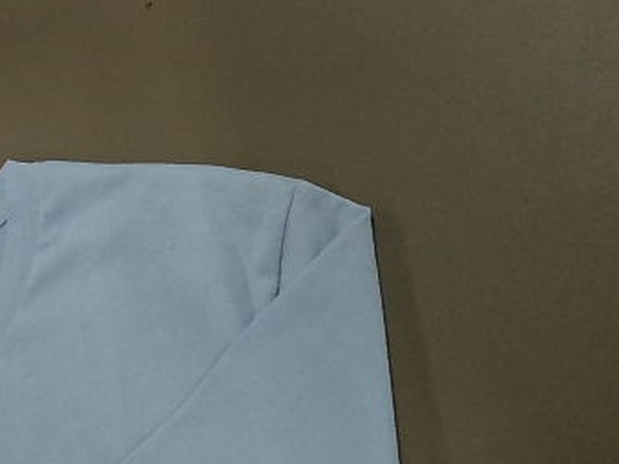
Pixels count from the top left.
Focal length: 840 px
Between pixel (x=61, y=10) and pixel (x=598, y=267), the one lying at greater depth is pixel (x=61, y=10).
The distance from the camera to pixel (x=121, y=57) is 42 centimeters.
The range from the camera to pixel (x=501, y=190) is 33 centimeters.
